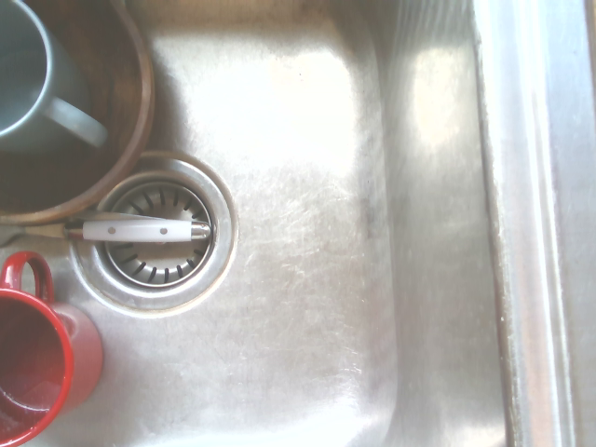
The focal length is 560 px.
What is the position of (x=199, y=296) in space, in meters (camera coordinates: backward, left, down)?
(-0.383, 0.067, 0.053)

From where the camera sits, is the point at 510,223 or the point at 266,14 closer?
the point at 510,223

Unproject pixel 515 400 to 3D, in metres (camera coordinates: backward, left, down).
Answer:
(-0.196, -0.074, 0.063)

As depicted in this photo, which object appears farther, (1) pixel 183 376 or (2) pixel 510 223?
(1) pixel 183 376

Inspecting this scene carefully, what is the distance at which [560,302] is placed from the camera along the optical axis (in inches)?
7.66

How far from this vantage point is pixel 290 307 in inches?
14.96

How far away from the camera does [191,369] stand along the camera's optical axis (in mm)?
378

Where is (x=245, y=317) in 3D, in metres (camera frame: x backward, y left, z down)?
(-0.380, 0.036, 0.067)

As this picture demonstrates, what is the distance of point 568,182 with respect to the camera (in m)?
0.196

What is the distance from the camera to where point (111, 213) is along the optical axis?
0.384 m

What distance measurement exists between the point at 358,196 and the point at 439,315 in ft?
0.410

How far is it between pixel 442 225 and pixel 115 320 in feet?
0.766

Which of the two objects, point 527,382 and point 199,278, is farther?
point 199,278

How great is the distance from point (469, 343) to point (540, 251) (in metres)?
0.059

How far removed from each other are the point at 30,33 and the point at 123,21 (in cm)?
5.8

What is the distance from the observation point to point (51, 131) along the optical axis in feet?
1.114

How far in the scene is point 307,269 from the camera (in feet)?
1.251

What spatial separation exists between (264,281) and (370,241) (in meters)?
0.077

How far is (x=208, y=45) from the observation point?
1.276 ft

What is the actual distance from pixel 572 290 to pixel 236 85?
263 mm

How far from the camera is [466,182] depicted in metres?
0.228
